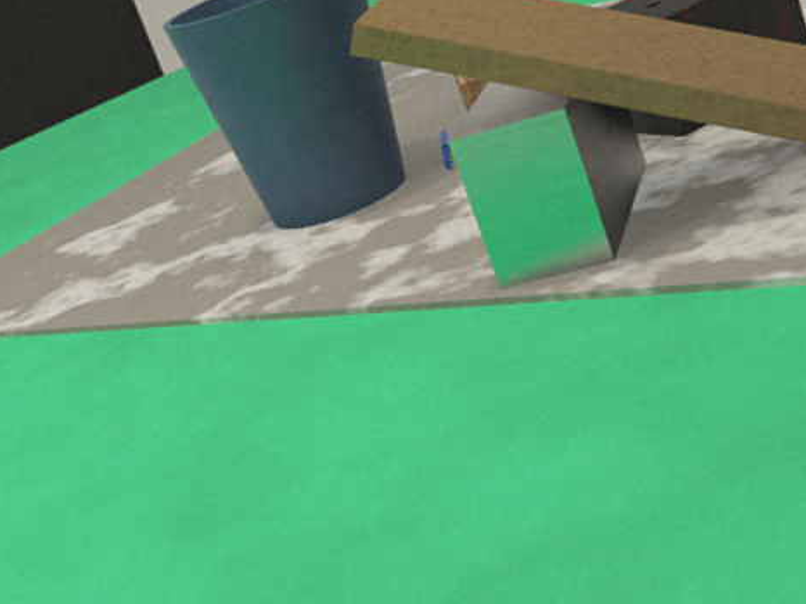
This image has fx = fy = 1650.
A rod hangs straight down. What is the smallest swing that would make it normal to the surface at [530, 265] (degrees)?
Approximately 90 deg.

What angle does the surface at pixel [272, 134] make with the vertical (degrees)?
Approximately 8 deg.

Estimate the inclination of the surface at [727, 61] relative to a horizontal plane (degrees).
Approximately 28 deg.

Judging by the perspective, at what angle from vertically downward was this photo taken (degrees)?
Approximately 72 deg.

